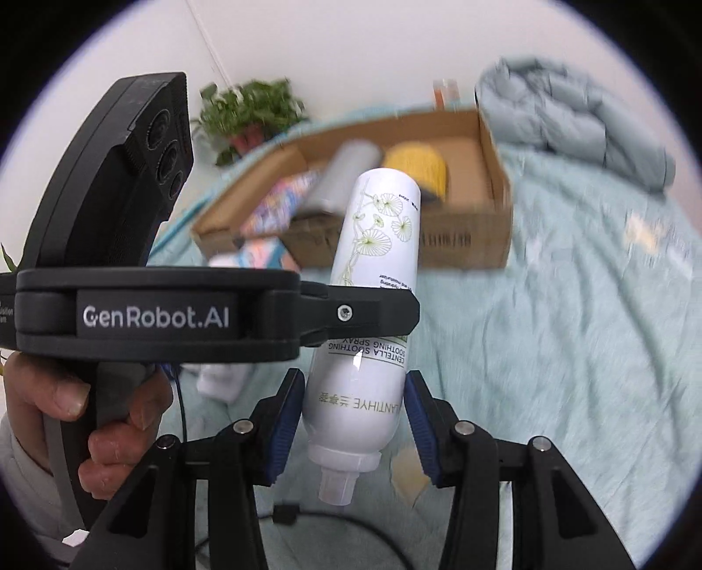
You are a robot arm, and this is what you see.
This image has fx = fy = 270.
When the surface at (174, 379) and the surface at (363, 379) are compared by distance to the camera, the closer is the surface at (363, 379).
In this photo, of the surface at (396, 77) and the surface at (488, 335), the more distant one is the surface at (396, 77).
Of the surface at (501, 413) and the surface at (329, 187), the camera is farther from the surface at (329, 187).
